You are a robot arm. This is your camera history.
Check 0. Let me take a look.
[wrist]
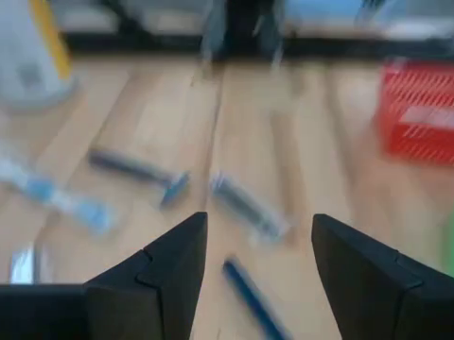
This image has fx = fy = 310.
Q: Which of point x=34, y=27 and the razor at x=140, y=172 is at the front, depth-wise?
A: razor at x=140, y=172
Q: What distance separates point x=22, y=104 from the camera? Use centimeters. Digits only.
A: 39.0
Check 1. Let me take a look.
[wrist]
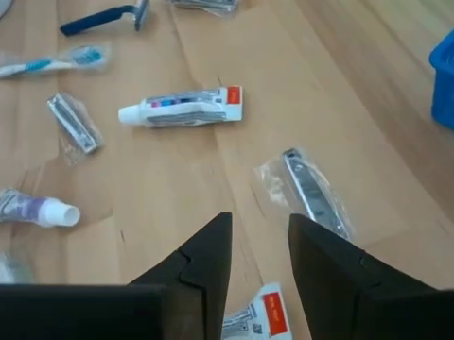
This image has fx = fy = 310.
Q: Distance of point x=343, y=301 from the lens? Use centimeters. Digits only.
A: 6.4
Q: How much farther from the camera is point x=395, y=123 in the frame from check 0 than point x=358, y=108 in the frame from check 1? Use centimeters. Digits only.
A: 7.6
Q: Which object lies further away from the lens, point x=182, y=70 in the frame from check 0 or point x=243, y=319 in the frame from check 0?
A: point x=182, y=70 in the frame from check 0
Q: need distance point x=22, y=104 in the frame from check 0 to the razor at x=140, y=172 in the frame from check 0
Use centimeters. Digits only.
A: 20.7
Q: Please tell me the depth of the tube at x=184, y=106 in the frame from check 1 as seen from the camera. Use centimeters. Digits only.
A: 23.7
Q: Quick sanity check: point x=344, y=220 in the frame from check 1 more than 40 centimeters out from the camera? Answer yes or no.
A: no
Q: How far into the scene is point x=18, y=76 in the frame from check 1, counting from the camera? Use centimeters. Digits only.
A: 35.0
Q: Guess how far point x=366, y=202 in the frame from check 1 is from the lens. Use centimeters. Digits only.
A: 18.7
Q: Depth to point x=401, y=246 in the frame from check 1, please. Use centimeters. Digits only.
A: 17.0
